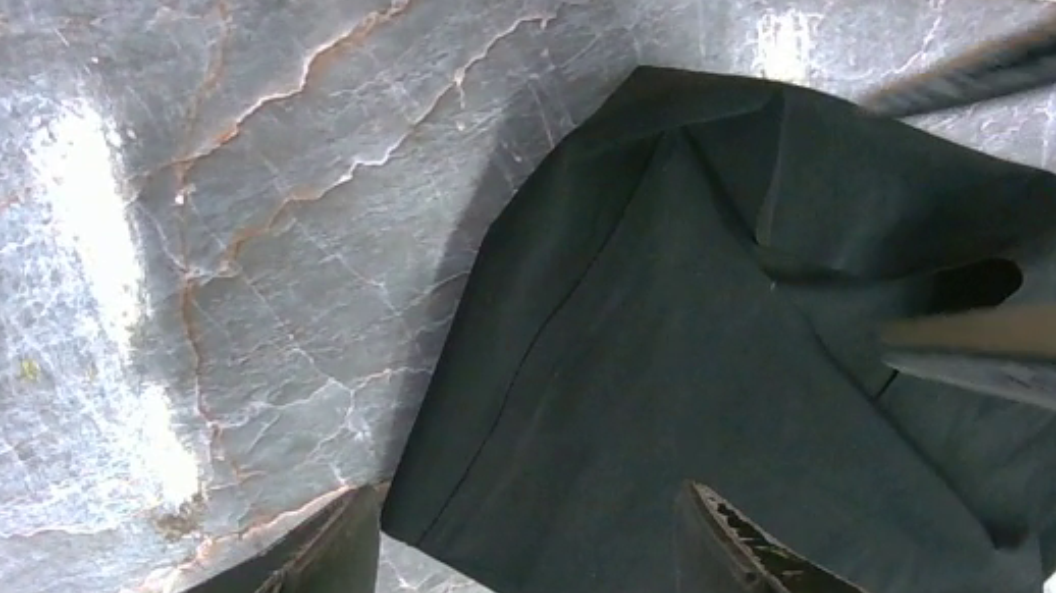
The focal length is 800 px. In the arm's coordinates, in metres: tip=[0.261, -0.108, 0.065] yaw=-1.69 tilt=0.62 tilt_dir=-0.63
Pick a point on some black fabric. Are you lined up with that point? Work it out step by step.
Black fabric: at (677, 298)
Going straight down, the gripper lands at: (458, 412)
Error right in the picture ≈ 0.060 m
Error up in the picture ≈ 0.023 m
Picture right, in the arm's axes = (cos(yaw), sin(yaw)) = (cos(-1.69), sin(-1.69)) = (-0.119, -0.993)
Picture up, in the arm's axes = (-sin(yaw), cos(yaw)) = (0.993, -0.119)
Move = error right × picture right + error up × picture up = 0.060 × (-0.119, -0.993) + 0.023 × (0.993, -0.119) = (0.016, -0.062) m
Target = tip + move = (0.261, -0.108) + (0.016, -0.062) = (0.277, -0.170) m
Length of the move = √(0.016² + (-0.062)²) = 0.064 m
Lined up (within 0.02 m)? 0.064 ≥ 0.02, so no
